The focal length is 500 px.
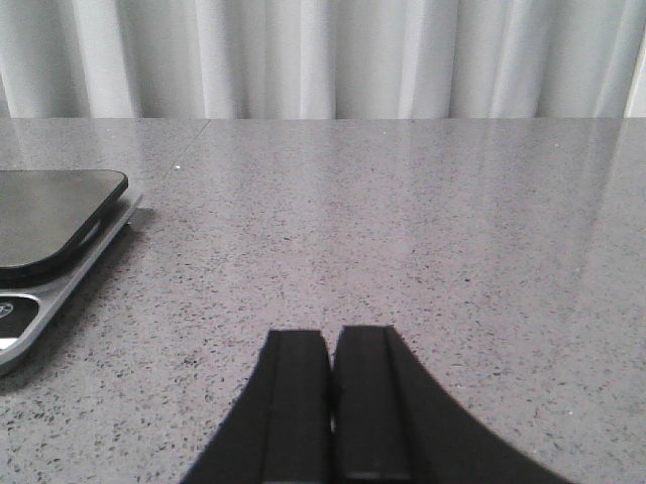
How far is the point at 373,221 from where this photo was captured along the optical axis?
15.12 inches

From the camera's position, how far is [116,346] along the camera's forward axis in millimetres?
253

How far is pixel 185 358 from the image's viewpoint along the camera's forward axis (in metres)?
0.245

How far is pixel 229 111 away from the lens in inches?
27.03

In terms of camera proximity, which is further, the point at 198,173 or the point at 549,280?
the point at 198,173

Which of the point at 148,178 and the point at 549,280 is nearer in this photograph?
the point at 549,280

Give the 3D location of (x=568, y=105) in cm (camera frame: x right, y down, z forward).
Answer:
(34.3, -17.3, 69.2)

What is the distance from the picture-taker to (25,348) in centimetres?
22.6

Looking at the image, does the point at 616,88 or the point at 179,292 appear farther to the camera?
the point at 616,88

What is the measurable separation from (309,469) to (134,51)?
0.693 meters

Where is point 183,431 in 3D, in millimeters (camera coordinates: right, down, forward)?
(-56, 82, 206)

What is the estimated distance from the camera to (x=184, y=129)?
0.631m

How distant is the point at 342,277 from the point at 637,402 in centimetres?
16.1

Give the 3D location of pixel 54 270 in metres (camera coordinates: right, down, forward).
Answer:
(-0.145, 0.022, 0.274)

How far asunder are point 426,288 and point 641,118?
1.800ft

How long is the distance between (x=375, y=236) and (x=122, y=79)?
0.470 m

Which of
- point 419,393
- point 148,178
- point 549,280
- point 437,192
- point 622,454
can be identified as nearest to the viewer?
point 419,393

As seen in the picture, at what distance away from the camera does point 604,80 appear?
667 mm

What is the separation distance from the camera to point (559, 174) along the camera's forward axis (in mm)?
475

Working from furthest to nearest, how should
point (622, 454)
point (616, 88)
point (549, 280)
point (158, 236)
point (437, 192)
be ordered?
point (616, 88) → point (437, 192) → point (158, 236) → point (549, 280) → point (622, 454)

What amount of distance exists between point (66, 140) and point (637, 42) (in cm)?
71.9

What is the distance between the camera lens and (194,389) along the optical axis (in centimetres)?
22.6

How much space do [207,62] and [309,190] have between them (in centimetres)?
31.3
